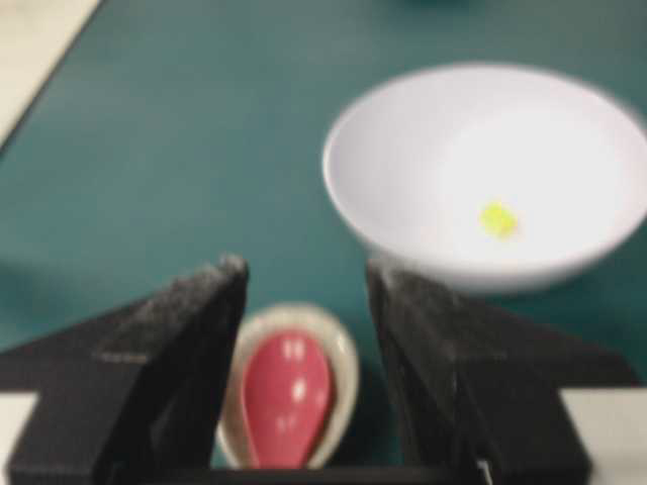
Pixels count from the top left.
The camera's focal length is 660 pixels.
which is nearer, the bowl at column 404, row 171 or the spot at column 301, row 367
A: the spot at column 301, row 367 B: the bowl at column 404, row 171
=> A
Compute the depth of the spot at column 640, row 170 in camera coordinates.
A: 304 mm B: 606 mm
=> A
What is the Euclidean distance between the spot at column 36, row 325 and the bowl at column 404, row 171?
A: 54 mm B: 139 mm C: 87 mm D: 222 mm
=> D
Estimate depth: the spot at column 36, row 325.
A: 361 mm B: 626 mm C: 120 mm D: 208 mm
=> A
